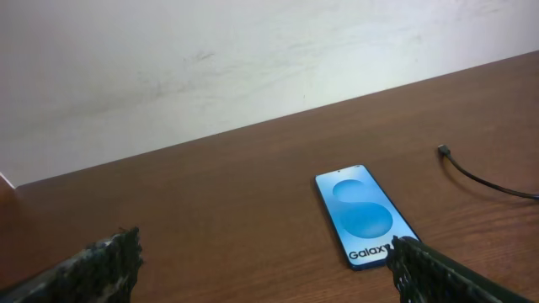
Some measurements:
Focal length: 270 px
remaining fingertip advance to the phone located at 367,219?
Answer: around 6.9in
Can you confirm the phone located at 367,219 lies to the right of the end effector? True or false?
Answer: true
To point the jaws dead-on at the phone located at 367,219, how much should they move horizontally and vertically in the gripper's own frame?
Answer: 4.4in to the right, 5.2in down
